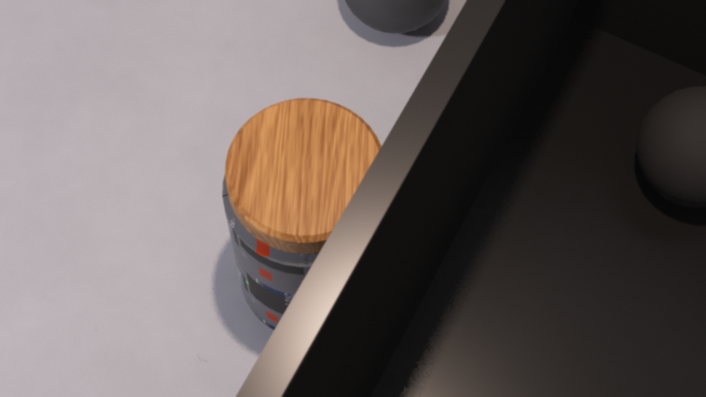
Camera distance of the jar seen at x=290, y=193? Roughly is fine.
Somewhere near 0.41 m.
Point x=312, y=332 — depth? Roughly is fine.
Looks like 0.28 m.
I need the actual distance from point x=617, y=213 to the jar seen at x=290, y=193, not the on-screen one. Roughly is fine.
~0.20 m
dist point x=35, y=187 to point x=632, y=345? Roughly is fine.
roughly 0.29 m
How far back from point x=337, y=355 is point x=632, y=345 along the optical axis? Roughly is fine.
My estimate is 0.17 m.
Point x=291, y=373 or point x=188, y=251: which one is farther away from the camera?
Point x=188, y=251, I'd say.
